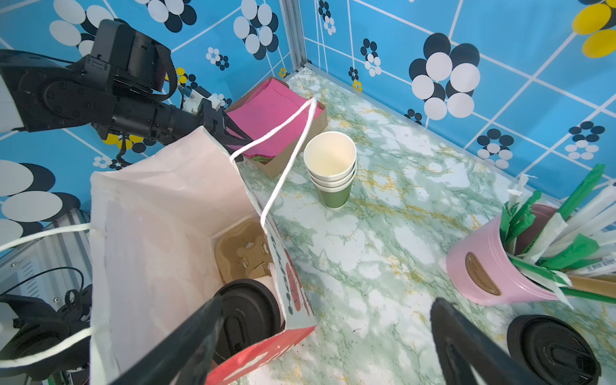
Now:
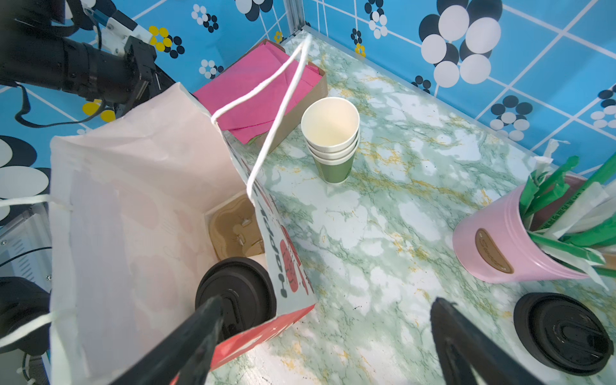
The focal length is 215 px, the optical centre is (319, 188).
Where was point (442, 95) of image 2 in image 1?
[432, 126]
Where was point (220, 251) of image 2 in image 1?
[225, 273]
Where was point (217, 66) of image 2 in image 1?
[225, 99]
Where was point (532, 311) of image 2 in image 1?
[523, 333]
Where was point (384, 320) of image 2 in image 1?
[382, 343]
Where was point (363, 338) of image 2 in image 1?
[361, 362]
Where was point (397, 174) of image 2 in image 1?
[393, 200]
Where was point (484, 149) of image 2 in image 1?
[473, 177]
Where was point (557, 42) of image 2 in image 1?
[529, 86]
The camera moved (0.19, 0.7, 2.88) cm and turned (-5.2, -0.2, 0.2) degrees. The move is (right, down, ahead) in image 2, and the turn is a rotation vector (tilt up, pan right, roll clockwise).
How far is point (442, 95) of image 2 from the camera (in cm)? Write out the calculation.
Same point in image 1: (432, 126)
Lens distortion: small
Corrected for the turn = (432, 126) rotated by (5.2, 0.2, -0.2) degrees = (436, 104)
Shift in y = 104 − 95 = 9 px, too small to triangulate
Estimated depth ≈ 52.0 cm
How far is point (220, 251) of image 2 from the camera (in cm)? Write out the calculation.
Same point in image 1: (225, 273)
Lens distortion: small
Corrected for the turn = (225, 273) rotated by (5.2, 0.2, -0.2) degrees = (229, 251)
Shift in x = 229 − 220 = 9 px, too small to triangulate
Estimated depth ≈ 35.4 cm
